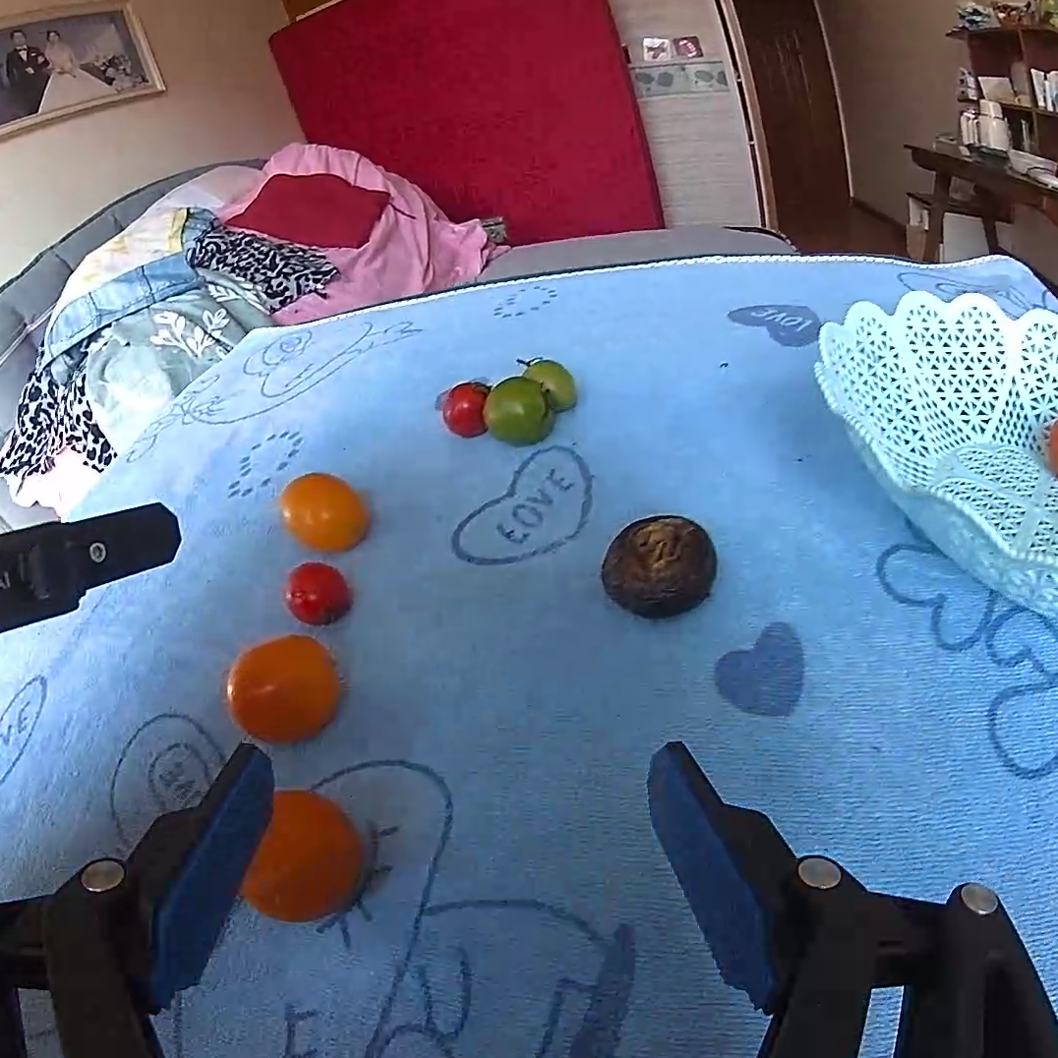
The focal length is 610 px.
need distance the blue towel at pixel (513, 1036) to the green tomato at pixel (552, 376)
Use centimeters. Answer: roughly 28.8 cm
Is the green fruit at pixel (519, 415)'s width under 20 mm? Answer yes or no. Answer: No.
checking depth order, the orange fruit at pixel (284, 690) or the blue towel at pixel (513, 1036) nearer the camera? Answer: Closer: the blue towel
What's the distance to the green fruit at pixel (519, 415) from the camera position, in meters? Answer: Around 0.282 m.
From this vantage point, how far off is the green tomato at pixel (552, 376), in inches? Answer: Around 11.7 in.
